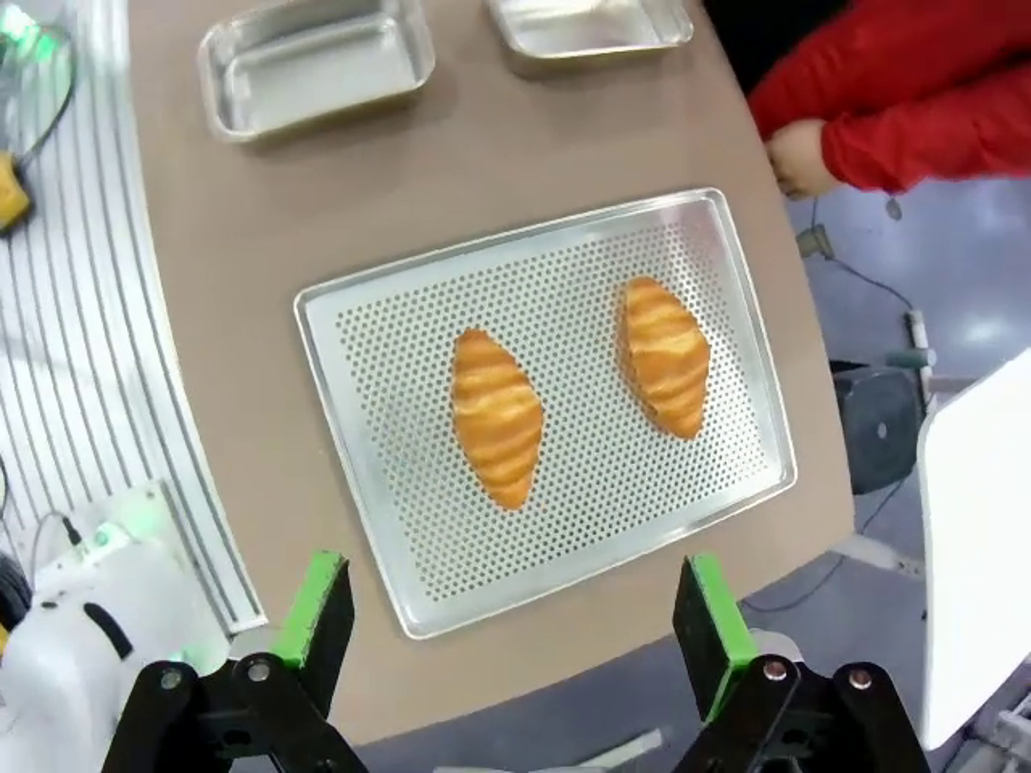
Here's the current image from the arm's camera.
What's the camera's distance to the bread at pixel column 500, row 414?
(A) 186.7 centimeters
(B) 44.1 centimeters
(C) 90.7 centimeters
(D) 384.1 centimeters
B
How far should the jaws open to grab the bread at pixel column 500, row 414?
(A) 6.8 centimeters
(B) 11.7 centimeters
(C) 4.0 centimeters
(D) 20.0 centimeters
A
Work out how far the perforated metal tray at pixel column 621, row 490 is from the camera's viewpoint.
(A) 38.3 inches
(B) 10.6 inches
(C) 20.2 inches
C
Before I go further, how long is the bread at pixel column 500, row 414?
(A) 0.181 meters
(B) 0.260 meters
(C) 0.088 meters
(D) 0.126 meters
D
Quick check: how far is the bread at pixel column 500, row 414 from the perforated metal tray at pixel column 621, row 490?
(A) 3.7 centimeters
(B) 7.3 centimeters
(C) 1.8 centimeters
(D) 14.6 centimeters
D
